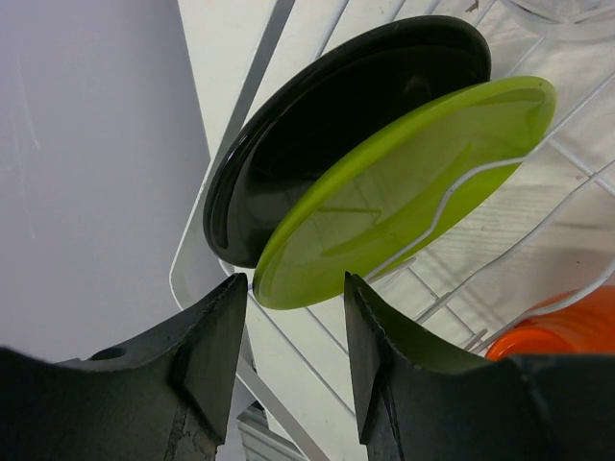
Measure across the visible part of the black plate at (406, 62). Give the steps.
True size ≈ 12.3 cm
Edges: (203, 228), (462, 21)
Apparent size = sqrt((462 - 203)^2 + (228 - 21)^2) = 332 px
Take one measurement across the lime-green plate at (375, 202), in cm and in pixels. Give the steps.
True size ≈ 12.8 cm
Edges: (254, 292), (539, 78)
Apparent size = sqrt((539 - 254)^2 + (292 - 78)^2) = 356 px
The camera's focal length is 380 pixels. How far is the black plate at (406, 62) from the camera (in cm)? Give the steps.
Distance from the camera = focal length * true size / apparent size = 380 * 12.3 / 332 = 14.1 cm
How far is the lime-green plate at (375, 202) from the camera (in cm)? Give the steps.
Distance from the camera = focal length * true size / apparent size = 380 * 12.8 / 356 = 13.7 cm
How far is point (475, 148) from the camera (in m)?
0.150
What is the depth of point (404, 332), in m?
0.085
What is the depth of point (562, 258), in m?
0.208
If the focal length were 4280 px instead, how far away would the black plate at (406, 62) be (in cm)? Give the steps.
Distance from the camera = focal length * true size / apparent size = 4280 * 12.3 / 332 = 158.6 cm
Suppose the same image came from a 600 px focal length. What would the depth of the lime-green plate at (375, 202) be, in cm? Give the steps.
Distance from the camera = focal length * true size / apparent size = 600 * 12.8 / 356 = 21.6 cm
